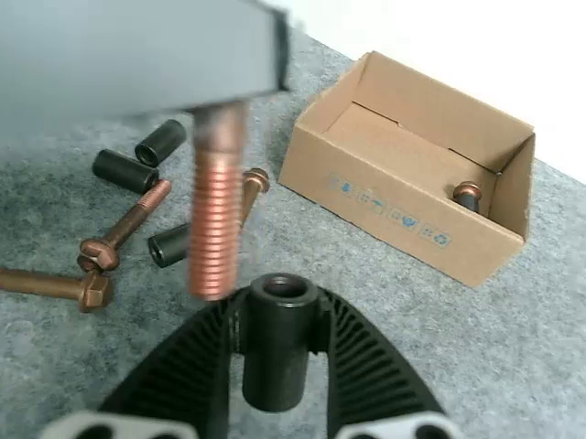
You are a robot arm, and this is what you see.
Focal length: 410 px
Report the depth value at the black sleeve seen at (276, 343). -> 11.2 cm.
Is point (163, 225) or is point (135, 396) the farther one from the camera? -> Point (163, 225).
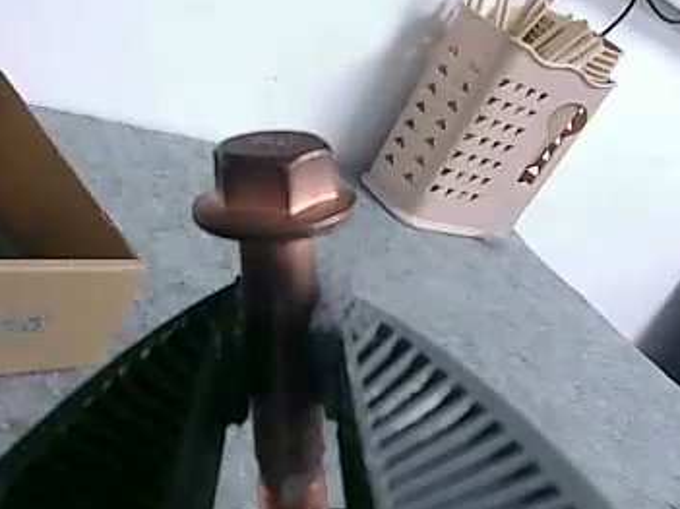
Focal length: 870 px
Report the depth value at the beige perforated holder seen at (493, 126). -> 68.5 cm.
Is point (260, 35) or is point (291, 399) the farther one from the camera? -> Point (260, 35).
